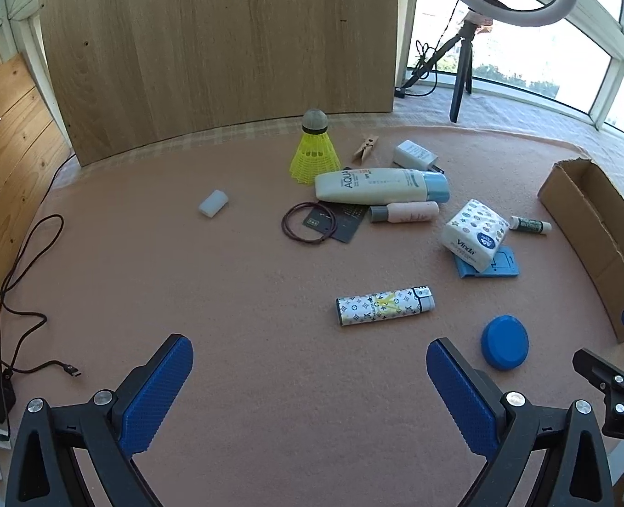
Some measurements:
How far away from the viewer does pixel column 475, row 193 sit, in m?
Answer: It's about 0.291 metres away.
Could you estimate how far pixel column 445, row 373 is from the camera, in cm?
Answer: The camera is 8.6 centimetres from pixel column 445, row 373.
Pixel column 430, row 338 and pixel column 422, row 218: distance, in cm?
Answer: approx 11.8 centimetres
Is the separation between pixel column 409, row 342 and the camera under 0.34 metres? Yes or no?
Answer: yes
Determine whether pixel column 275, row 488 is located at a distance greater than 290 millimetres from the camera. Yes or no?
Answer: no
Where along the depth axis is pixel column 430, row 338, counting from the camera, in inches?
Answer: Estimated at 7.9 inches.
